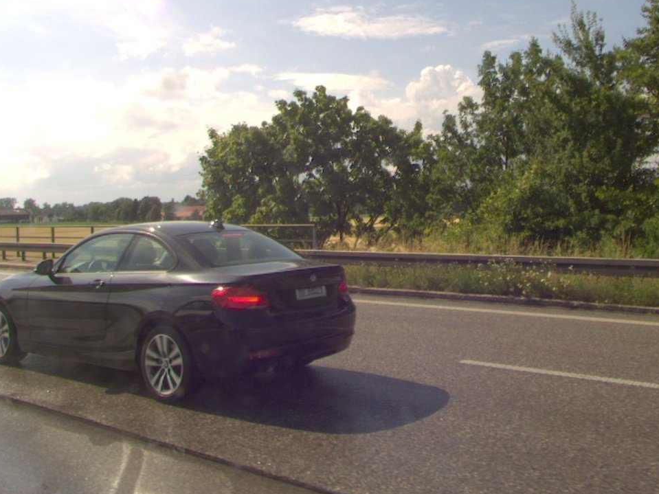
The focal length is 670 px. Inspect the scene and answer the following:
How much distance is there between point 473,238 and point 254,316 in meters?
14.0

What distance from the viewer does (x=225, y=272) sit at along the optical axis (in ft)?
16.9

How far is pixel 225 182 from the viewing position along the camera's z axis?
27241 mm

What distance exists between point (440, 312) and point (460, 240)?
6889mm

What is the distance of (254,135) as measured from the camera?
24600 millimetres

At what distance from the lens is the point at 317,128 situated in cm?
2469

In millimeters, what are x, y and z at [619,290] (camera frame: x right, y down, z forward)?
(4884, 710, 11306)

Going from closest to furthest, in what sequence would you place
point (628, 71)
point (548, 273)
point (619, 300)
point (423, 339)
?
point (423, 339) < point (619, 300) < point (548, 273) < point (628, 71)

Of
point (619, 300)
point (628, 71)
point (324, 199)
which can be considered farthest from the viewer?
point (324, 199)

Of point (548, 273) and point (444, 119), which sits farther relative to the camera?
point (444, 119)

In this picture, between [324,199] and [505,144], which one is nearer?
[505,144]

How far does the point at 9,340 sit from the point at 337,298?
3.69 m

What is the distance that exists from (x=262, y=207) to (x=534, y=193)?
10897mm

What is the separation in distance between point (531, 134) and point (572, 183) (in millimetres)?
3108

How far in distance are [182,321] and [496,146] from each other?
52.4 ft

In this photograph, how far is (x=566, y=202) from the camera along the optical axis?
53.7 feet

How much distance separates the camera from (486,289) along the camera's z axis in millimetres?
12634

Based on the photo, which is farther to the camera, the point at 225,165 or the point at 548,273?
the point at 225,165

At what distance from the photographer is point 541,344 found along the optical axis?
789cm

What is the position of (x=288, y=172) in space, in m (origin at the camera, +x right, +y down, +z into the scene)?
(-1.54, -2.72, 25.22)

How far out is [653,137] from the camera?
15.1m

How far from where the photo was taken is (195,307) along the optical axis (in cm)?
509

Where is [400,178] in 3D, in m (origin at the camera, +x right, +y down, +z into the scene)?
(2.83, -2.62, 26.58)
